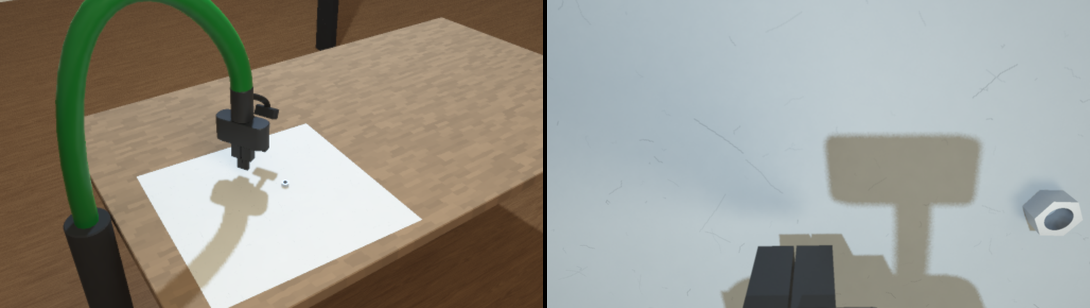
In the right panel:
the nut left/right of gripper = right
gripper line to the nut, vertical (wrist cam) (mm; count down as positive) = -6
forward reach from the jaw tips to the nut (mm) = 14
